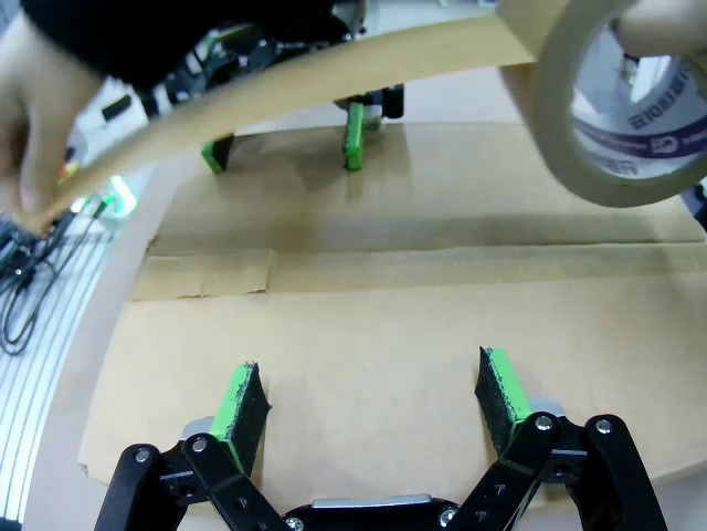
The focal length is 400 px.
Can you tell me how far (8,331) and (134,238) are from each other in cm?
36.1

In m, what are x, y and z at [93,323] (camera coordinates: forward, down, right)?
(0.318, 0.047, -0.243)

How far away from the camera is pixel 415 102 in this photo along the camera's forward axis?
515 mm

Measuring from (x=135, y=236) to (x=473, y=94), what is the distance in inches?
19.05

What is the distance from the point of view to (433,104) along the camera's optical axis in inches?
20.01

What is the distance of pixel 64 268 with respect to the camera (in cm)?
52.5

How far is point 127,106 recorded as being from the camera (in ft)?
1.61

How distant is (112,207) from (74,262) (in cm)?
10.9

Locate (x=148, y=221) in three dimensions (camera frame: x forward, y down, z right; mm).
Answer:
(390, -55, -220)

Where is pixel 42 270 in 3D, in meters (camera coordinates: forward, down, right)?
(0.533, -0.005, -0.525)

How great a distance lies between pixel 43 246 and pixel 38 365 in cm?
22.6

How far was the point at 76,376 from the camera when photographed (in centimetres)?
28.5

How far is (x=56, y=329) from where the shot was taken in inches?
18.18

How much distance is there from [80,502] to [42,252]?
494 millimetres

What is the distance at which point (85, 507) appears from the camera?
211mm

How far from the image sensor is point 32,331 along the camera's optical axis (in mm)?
463

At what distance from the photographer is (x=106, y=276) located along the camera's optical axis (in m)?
0.35
